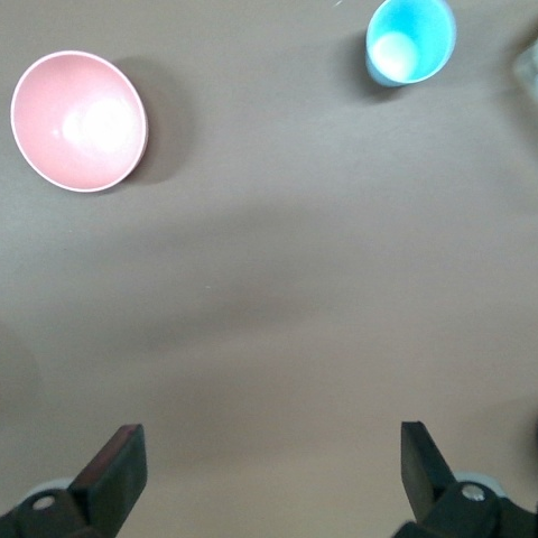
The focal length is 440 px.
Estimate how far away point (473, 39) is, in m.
0.455
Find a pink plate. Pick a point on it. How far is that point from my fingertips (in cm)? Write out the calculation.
Where the fingertips would meet: at (275, 428), depth ≈ 16.4 cm
Pink plate: at (79, 120), depth ≈ 47.0 cm
Forward = object depth - fingertip depth = 47.0 - 16.4 = 30.6 cm
Right of the fingertips ≈ -23.5 cm
Down from the fingertips ≈ -22.4 cm
Straight-line distance = √(forward² + right² + down²) = √(30.6² + (-23.5)² + (-22.4)²) = 44.6 cm
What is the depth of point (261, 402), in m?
0.560
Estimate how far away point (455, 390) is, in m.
0.553
